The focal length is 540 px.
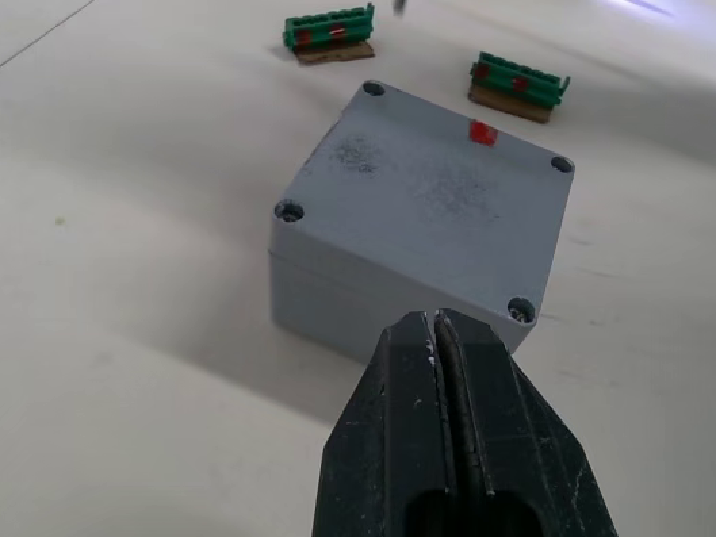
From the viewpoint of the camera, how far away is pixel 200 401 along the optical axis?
15.4cm

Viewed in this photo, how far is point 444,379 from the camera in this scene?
2.87 inches

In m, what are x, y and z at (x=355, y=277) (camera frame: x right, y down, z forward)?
(-0.001, 0.002, 0.139)

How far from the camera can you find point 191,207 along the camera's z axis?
0.193m

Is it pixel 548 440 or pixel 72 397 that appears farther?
pixel 72 397

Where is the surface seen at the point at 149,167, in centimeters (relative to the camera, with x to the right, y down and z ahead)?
(-7.8, -3.8, 20.2)

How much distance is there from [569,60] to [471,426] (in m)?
0.289

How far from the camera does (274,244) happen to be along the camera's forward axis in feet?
0.461

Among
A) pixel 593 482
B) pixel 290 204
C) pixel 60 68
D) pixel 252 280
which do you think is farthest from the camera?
pixel 60 68

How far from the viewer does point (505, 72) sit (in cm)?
25.5

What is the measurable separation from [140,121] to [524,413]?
201mm

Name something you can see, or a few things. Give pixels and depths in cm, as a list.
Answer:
- lid (429, 195): 14.7 cm
- box (353, 307): 14.9 cm

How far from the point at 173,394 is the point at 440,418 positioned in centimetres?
11.0

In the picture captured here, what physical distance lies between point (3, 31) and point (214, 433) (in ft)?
0.680

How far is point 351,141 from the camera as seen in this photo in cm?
15.5

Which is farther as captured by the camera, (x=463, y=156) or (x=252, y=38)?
(x=252, y=38)

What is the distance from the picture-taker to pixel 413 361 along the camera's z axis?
73 mm

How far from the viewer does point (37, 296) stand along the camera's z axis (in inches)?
6.50
